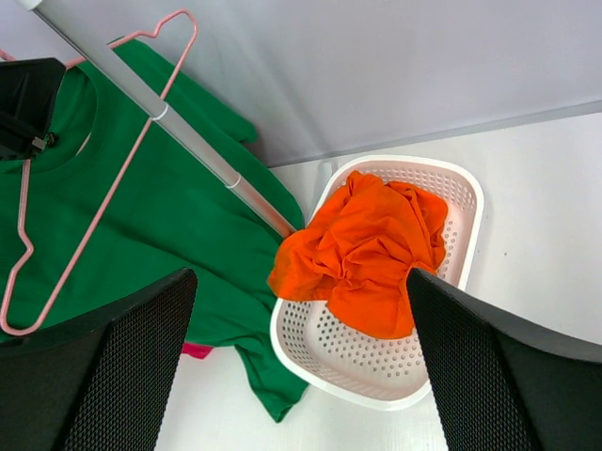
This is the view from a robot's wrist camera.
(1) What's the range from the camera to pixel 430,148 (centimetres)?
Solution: The depth is 66.9 cm.
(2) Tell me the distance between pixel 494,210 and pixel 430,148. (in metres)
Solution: Roughly 0.168 m.
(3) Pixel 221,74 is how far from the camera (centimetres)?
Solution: It's roughly 60.9 cm from the lens.
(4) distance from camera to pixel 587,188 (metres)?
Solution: Looks like 0.531 m.
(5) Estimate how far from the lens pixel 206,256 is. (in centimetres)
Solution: I'd estimate 62.5 cm.
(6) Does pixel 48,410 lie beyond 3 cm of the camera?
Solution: yes
